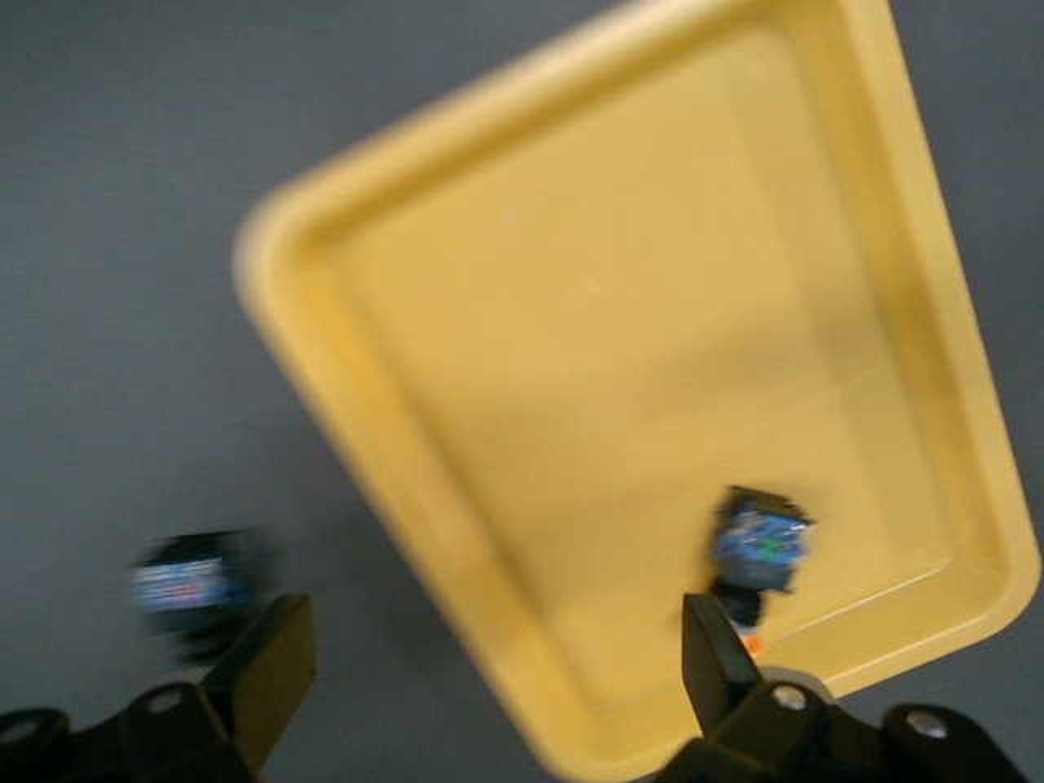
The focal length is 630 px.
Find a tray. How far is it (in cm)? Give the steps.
Position in the image: (620, 327)
Endpoints: (368, 495), (959, 261)
Size in pixels = √((959 - 368)² + (495 - 261)²) = 636 px
Actual size ≈ 26.8 cm
Depth = focal length · actual size / size in pixels = 630 · 26.8 / 636 = 26.5 cm
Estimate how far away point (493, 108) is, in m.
0.237
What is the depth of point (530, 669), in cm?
32.0
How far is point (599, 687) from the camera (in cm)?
34.8
